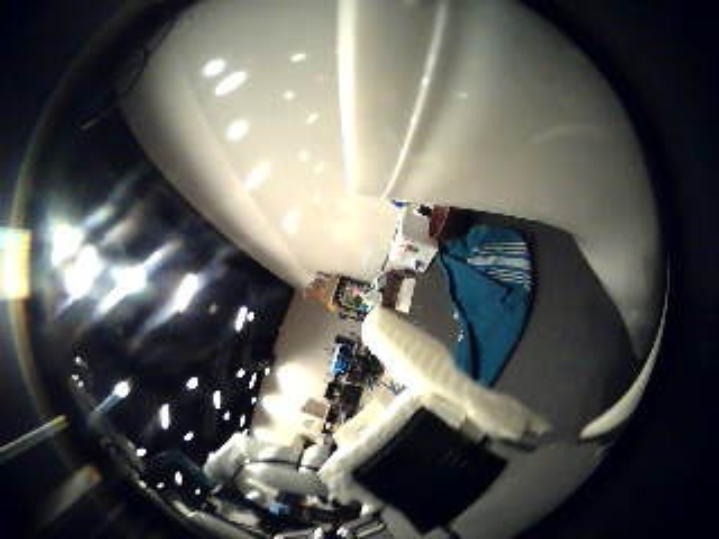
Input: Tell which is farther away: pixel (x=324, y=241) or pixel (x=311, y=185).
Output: Pixel (x=324, y=241) is further.
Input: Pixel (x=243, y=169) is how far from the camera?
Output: 3.6 ft, roughly.
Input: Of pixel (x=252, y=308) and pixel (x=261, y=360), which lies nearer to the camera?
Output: Pixel (x=252, y=308) is in front.
